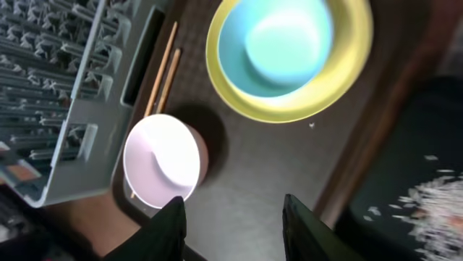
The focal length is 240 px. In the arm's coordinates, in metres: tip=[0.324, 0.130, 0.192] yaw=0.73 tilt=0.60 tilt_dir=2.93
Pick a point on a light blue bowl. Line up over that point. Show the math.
Light blue bowl: at (275, 38)
Spot straight below the gripper: (292, 165)
Offset right in the image ≈ -0.018 m
Offset up in the image ≈ 0.153 m
Image right, in the arm's axes = (cos(yaw), sin(yaw)) = (cos(0.73), sin(0.73)) = (0.745, 0.667)
Image up, in the arm's axes = (-sin(yaw), cos(yaw)) = (-0.667, 0.745)
Move = offset right × image right + offset up × image up = -0.018 × (0.745, 0.667) + 0.153 × (-0.667, 0.745) = (-0.115, 0.102) m
New position = tip + move = (0.324, 0.130) + (-0.115, 0.102) = (0.209, 0.232) m
Distance to move = √((-0.115)² + 0.102²) = 0.154 m
Lined up to begin with (within 0.02 m)? 0.154 ≥ 0.02, so no
